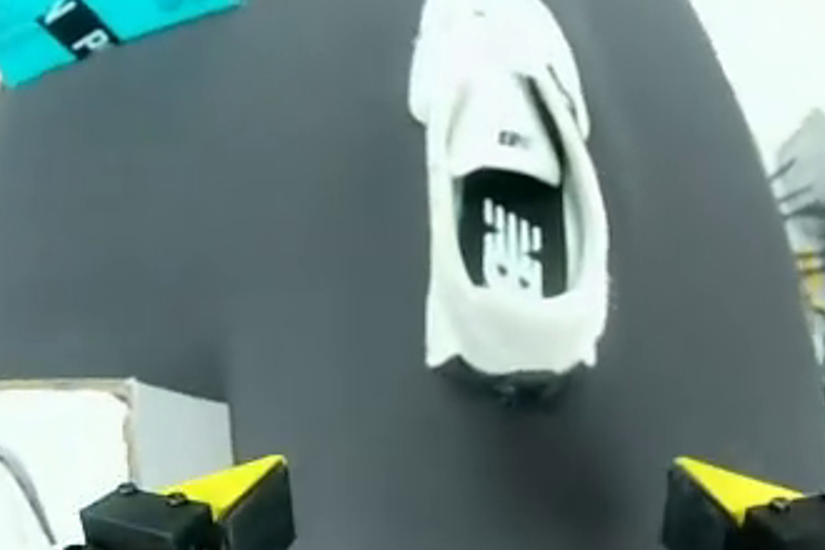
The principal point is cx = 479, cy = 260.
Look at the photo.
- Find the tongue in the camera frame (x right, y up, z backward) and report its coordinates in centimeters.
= 0.6, 6.3, -24.8
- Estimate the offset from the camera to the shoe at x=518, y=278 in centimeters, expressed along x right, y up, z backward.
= 1.8, -0.5, -26.6
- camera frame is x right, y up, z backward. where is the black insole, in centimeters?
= 1.6, 2.8, -28.1
